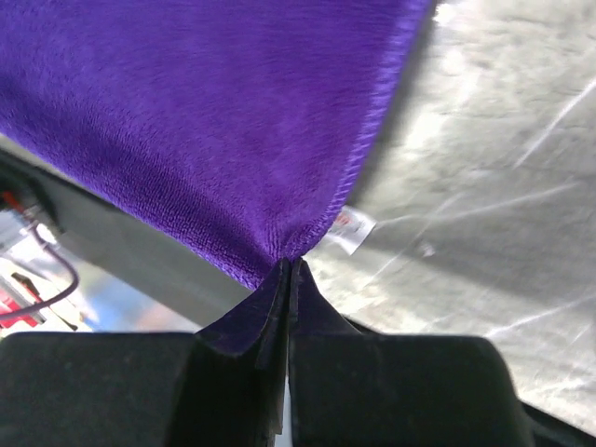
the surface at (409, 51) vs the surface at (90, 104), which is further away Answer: the surface at (90, 104)
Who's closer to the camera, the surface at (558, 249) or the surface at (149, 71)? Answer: the surface at (558, 249)
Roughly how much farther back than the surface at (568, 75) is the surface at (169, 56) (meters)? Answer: around 0.051 meters
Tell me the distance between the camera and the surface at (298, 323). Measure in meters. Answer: around 0.082 meters
